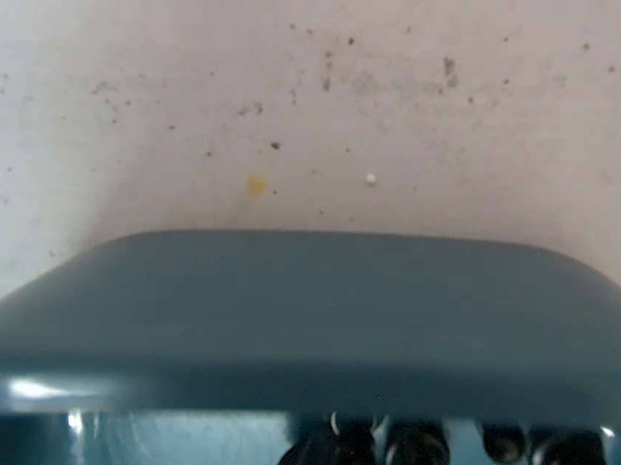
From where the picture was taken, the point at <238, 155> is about 11 cm away.
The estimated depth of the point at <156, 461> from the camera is 13 cm.
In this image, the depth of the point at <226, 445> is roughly 13 cm.
